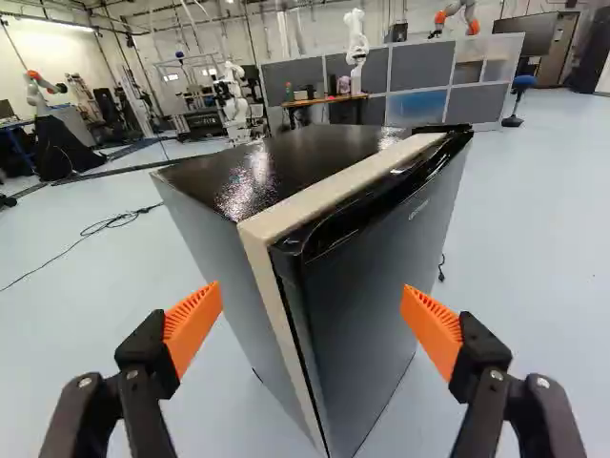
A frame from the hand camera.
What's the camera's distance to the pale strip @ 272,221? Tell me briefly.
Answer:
From where the picture was taken, the pale strip @ 272,221 is about 22.2 cm away.
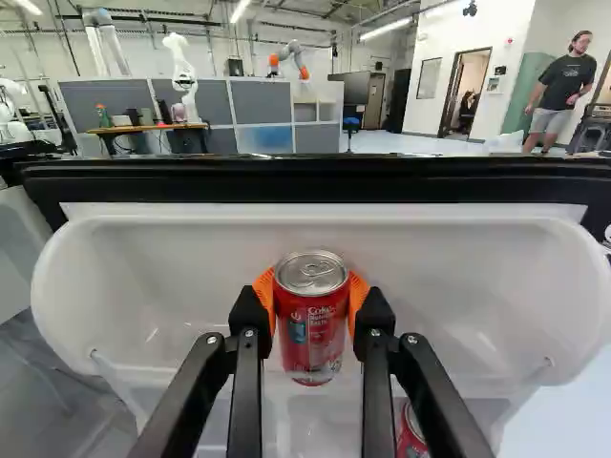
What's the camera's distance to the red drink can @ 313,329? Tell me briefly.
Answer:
From where the picture was taken, the red drink can @ 313,329 is about 15.7 cm away.
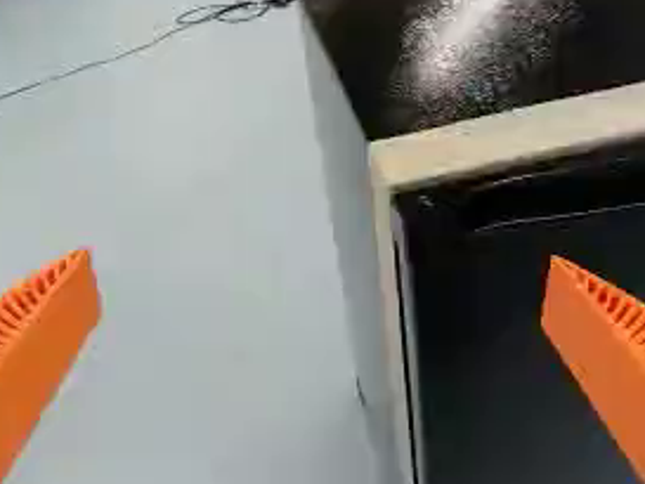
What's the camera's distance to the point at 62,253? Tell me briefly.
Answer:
From where the picture was taken, the point at 62,253 is about 158.3 cm away.
